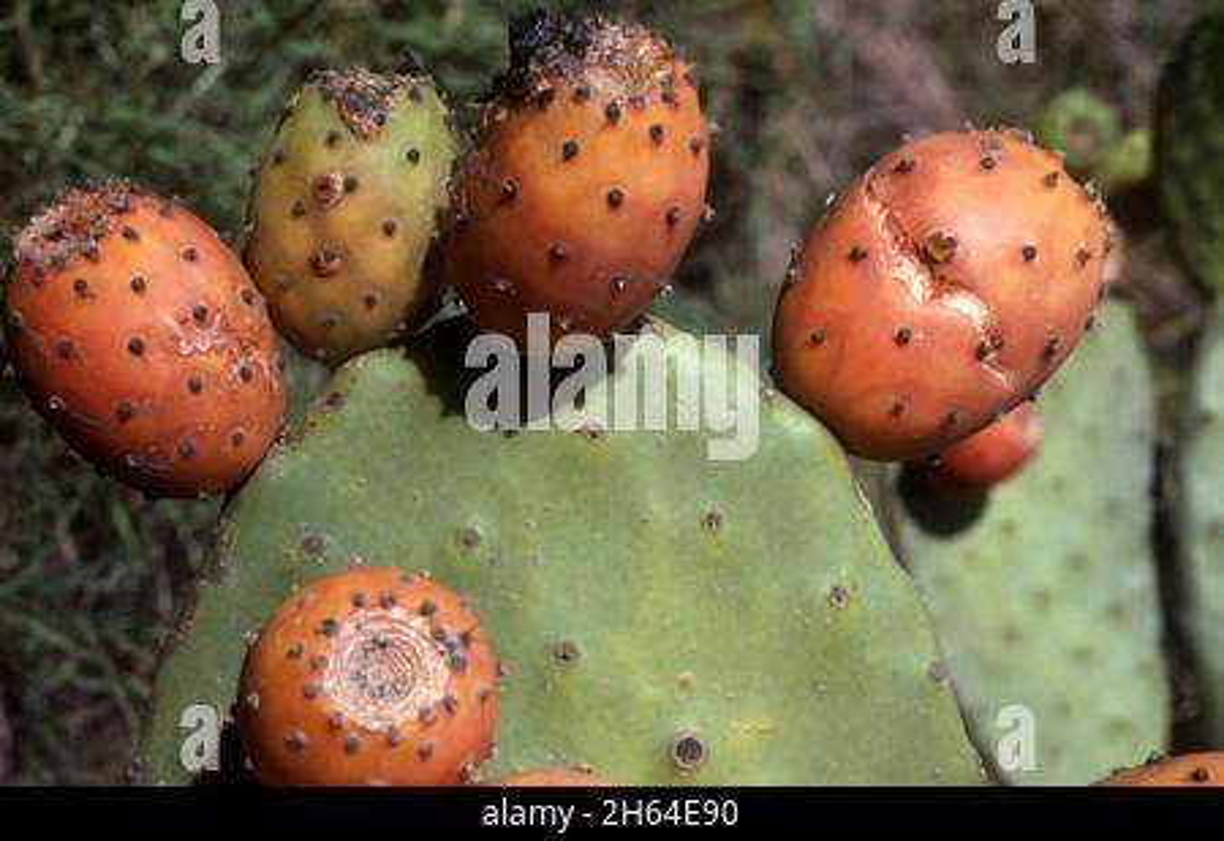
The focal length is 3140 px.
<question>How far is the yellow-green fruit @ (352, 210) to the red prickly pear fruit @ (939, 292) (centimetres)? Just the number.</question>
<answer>12.3</answer>
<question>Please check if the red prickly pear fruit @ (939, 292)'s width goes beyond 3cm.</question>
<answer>Yes.</answer>
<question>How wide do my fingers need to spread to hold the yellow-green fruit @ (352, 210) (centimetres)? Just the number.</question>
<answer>3.9</answer>
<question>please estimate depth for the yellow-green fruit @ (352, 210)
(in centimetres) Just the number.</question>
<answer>65.4</answer>
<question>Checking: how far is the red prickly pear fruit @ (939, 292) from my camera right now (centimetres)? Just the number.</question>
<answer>64.6</answer>
